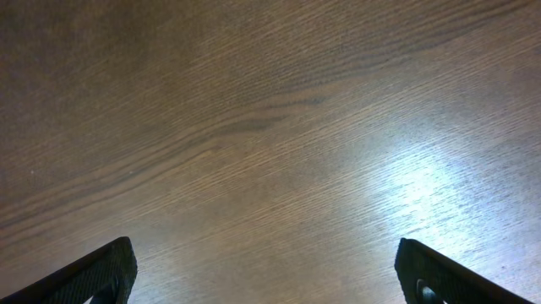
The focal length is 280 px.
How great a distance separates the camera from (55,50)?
0.218 m

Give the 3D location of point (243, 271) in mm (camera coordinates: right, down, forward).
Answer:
(-24, 120, 273)

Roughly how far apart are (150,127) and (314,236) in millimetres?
180

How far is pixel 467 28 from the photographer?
0.697 ft

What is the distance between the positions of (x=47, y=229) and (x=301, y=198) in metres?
0.245

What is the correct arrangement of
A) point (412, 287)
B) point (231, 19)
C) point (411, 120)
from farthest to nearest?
point (411, 120) > point (231, 19) > point (412, 287)

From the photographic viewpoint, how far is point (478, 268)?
10.70 inches

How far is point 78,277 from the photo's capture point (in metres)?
0.067

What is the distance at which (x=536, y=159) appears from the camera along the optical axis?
24.1cm

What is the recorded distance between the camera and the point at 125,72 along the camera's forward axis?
0.222m

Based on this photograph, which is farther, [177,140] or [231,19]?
[177,140]

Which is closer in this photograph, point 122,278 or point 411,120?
point 122,278

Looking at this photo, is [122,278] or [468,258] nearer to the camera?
[122,278]

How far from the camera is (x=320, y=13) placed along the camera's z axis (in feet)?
0.689

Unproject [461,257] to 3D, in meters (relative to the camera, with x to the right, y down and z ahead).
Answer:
(0.191, 0.106, 0.268)

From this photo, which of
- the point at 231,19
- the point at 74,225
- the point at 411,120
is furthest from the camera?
the point at 74,225

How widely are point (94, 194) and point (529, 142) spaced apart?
392 mm

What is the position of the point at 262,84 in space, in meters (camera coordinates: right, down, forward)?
(-0.005, -0.054, 0.225)

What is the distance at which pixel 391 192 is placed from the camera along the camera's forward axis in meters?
0.250

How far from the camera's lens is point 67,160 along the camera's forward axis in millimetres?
243

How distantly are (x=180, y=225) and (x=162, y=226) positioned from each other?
0.057 feet

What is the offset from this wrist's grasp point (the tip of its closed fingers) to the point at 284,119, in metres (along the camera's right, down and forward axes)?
(0.014, -0.061, 0.137)

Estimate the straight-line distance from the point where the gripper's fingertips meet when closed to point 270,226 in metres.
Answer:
0.169

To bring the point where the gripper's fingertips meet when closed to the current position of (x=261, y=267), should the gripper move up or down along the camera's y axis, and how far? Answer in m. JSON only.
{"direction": "down", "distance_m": 0.081}

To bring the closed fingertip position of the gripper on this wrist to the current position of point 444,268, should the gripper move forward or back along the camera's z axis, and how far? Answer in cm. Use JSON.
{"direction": "back", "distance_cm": 2.3}

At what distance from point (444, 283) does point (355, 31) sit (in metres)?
0.193

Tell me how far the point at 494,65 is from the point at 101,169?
1.128 feet
